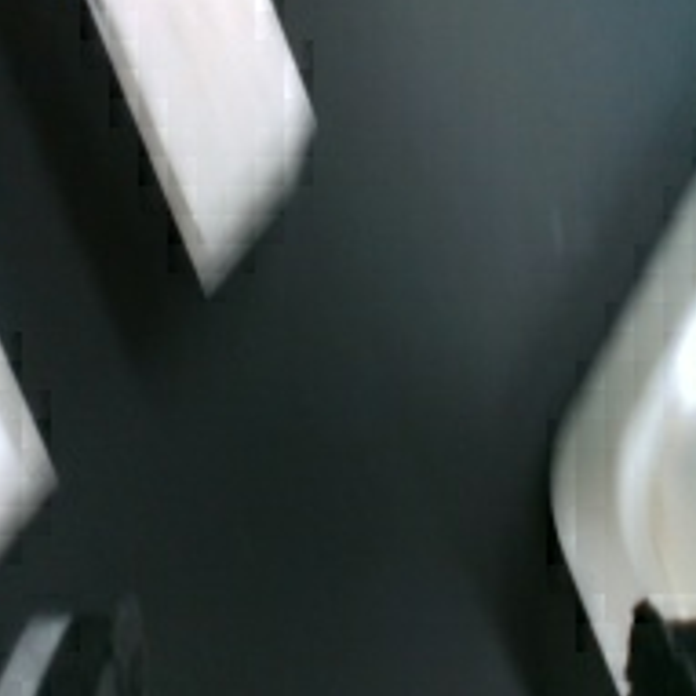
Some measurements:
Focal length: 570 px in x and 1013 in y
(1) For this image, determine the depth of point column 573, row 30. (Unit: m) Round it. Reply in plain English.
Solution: Point column 573, row 30 sits 0.19 m from the camera.
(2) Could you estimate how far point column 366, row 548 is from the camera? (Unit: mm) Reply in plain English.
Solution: Along the camera's viewing axis, point column 366, row 548 is 161 mm out.
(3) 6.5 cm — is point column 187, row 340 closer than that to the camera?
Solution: No.
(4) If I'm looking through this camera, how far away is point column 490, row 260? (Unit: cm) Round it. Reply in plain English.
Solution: Point column 490, row 260 sits 18 cm from the camera.
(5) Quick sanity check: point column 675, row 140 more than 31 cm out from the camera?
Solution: No.
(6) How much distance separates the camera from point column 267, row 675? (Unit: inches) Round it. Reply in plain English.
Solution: Point column 267, row 675 has a depth from the camera of 6 in.
